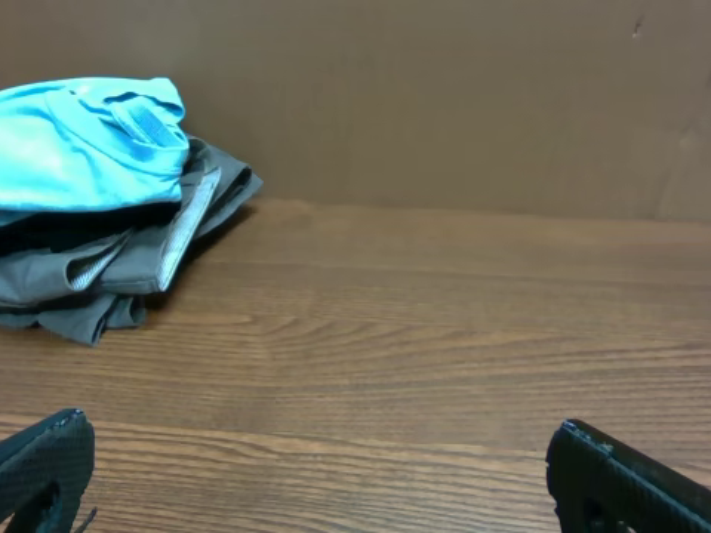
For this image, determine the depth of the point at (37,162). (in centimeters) 32.6
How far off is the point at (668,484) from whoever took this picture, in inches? 2.7
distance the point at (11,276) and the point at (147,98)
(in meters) 0.205
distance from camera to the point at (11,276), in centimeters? 33.4
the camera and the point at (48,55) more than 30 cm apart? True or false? true
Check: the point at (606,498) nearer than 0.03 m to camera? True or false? false
